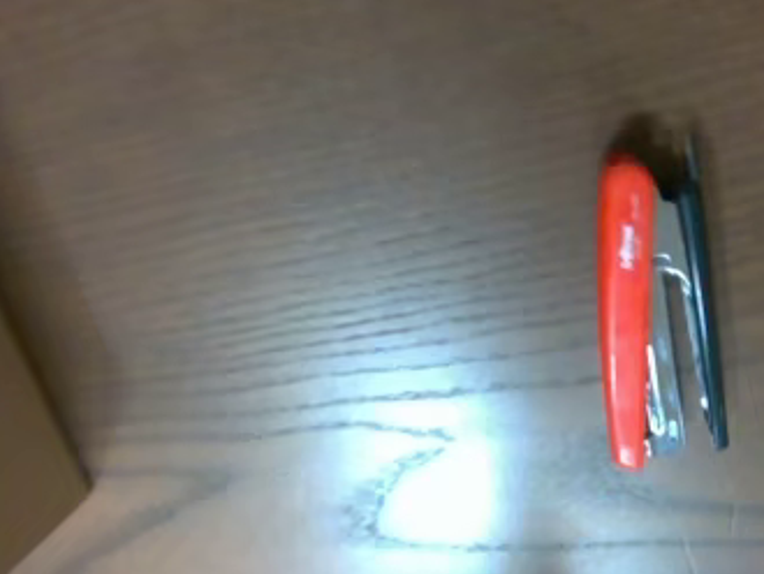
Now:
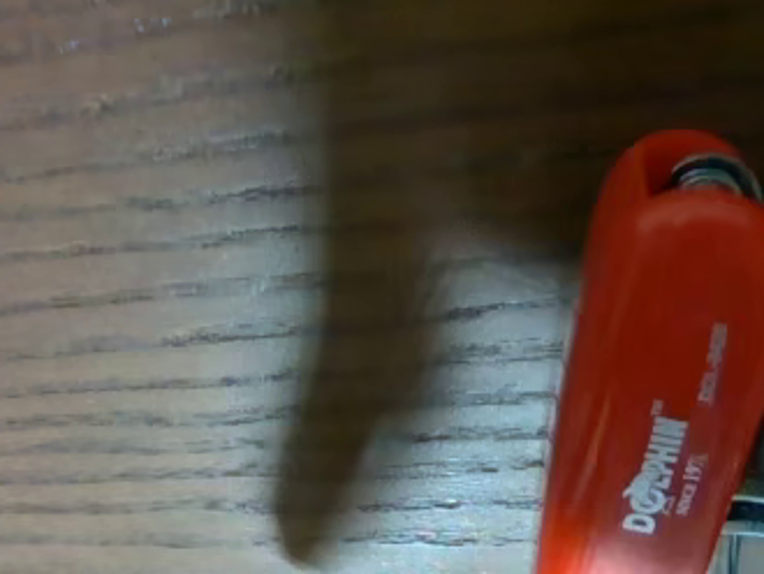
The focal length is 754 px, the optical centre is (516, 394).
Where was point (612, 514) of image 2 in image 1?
[617, 261]
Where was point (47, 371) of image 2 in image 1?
[398, 266]
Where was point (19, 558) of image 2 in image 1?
[366, 363]
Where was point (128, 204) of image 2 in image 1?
[442, 196]
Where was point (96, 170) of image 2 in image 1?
[432, 185]
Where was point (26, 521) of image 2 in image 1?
[373, 342]
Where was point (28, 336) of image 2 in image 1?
[394, 252]
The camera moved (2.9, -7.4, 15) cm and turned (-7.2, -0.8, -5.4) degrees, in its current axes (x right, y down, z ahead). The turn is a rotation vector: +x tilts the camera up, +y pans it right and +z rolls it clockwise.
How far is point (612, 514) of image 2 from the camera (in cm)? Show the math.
Match in image 1: (617, 261)
Lens distortion: small
Corrected for the turn = (617, 261) rotated by (7.2, 0.8, 5.4) degrees = (648, 171)
Parallax in y = 171 − 514 = -343 px
Pixels from centre = 171 − 394 = -223 px
Depth = (focal length × move down − pixels from centre × move ahead) ÷ parallax = (754 × (-7.4) − (-223) × 15) ÷ (-343) = (-5579.6 − (-3345)) ÷ (-343) = -2234.6 ÷ (-343) = 6.5 cm
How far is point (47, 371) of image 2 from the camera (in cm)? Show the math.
Match in image 1: (398, 266)
Lens distortion: small
Corrected for the turn = (398, 266) rotated by (7.2, 0.8, 5.4) degrees = (423, 156)
Parallax in x = 423 − 47 = 376 px
Pixels from centre = 423 − 516 = -93 px
Depth = (focal length × move right − pixels from centre × move ahead) ÷ parallax = (754 × 2.9 − (-93) × 15) ÷ 376 = (2186.6 − (-1395)) ÷ 376 = 3581.6 ÷ 376 = 9.5 cm
